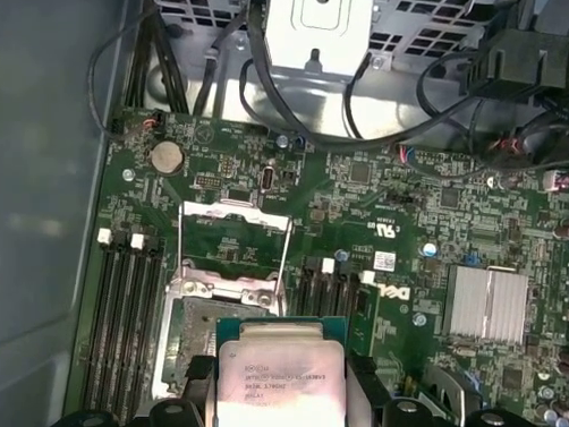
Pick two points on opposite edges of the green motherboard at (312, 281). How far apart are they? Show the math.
True span ≈ 30.0 cm
Edge pixels: (88, 259), (565, 307)
Span in the image = √((565 - 88)² + (307 - 259)²) = 479 px
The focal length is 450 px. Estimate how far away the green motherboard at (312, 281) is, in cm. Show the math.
Distance = focal length × true span / span in the image = 450 × 30.0 / 479 = 28.2 cm
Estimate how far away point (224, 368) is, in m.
0.152
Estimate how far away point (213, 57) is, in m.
0.305
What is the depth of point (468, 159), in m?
0.285
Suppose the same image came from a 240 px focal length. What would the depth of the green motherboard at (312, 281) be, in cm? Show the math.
Distance = focal length × true span / span in the image = 240 × 30.0 / 479 = 15.0 cm
